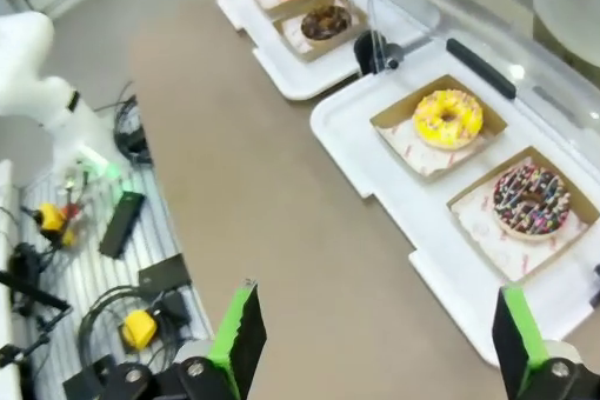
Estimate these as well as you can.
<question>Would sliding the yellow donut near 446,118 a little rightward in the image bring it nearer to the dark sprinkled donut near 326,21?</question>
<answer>No.</answer>
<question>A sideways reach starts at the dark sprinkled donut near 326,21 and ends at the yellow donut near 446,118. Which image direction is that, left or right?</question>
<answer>Right.</answer>
